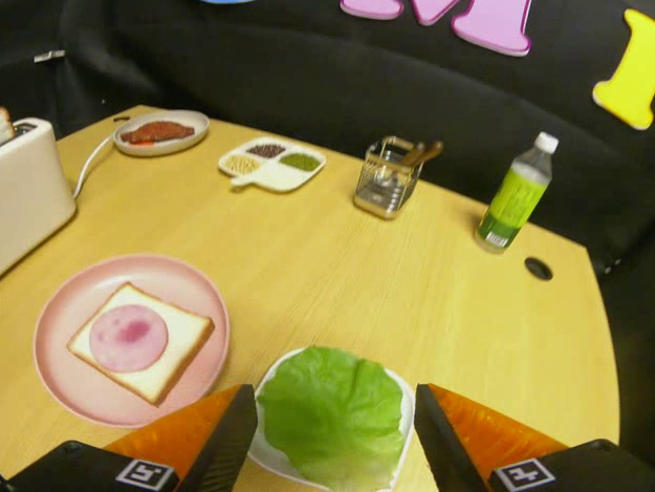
1. Point to the pink plate.
(69, 387)
2. At which pixel can you see the leafy greens, and how far away, in millimeters?
(333, 415), 247 mm
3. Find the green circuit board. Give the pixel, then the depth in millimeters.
Green circuit board not found.
4. At which pixel can you see any bread, and how far away, in millimeters?
(143, 342), 262 mm
